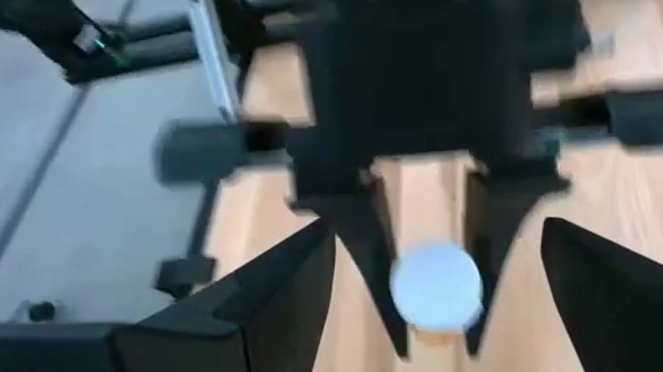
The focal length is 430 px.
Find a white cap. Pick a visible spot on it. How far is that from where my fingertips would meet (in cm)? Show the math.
Where the fingertips would meet: pixel (437, 233), depth ≈ 10.9 cm
White cap: pixel (437, 285), depth ≈ 12.4 cm
Ahead = object depth - fingertip depth = 12.4 - 10.9 = 1.5 cm
Right of the fingertips ≈ 0.1 cm
Down from the fingertips ≈ 1.7 cm
Straight-line distance = √(ahead² + right² + down²) = √(1.5² + 0.1² + 1.7²) = 2.3 cm
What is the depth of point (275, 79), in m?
0.478
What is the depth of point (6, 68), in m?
2.327
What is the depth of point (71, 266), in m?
1.482
